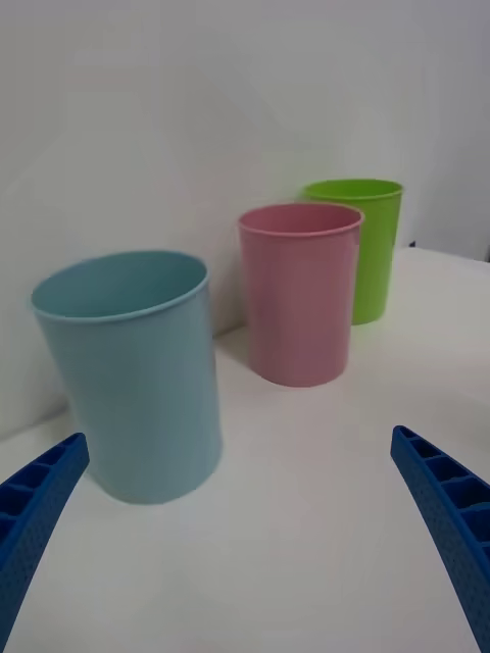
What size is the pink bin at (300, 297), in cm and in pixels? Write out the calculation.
True span ≈ 26.8 cm
Edge pixels: (301, 203), (301, 387)
Span in pixels = 387 - 203 = 184 px
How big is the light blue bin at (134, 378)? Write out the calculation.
True span ≈ 26.0 cm
Edge pixels: (116, 254), (139, 504)
Span in pixels = √((139 - 116)² + (504 - 254)²) = 251 px
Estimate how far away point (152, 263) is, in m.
0.434
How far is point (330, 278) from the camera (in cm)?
48.9
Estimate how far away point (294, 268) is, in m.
0.476
